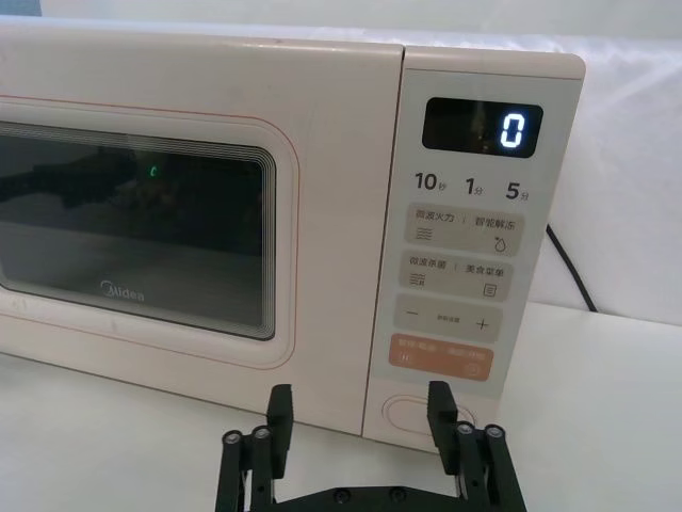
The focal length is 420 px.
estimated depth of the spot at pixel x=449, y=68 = 19.2cm
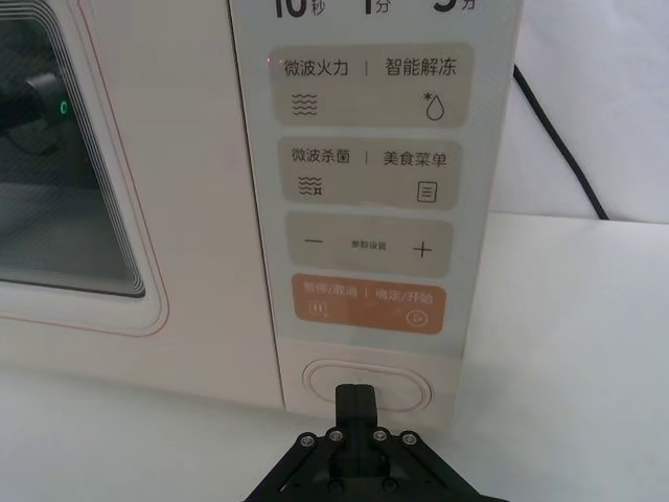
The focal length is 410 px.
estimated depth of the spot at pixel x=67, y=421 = 22.6cm
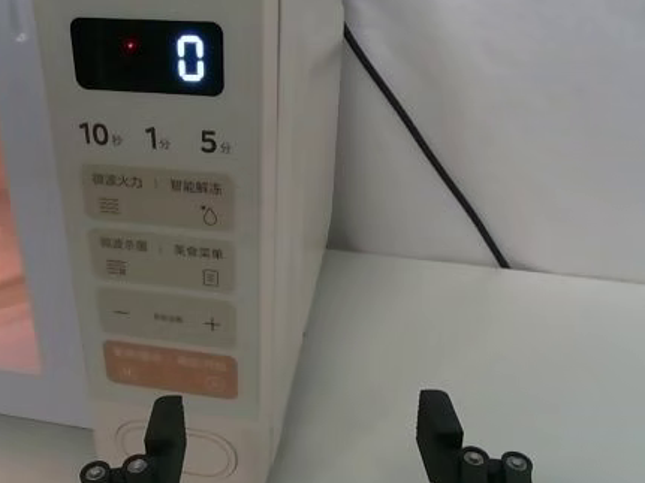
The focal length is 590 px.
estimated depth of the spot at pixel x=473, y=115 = 47.3cm
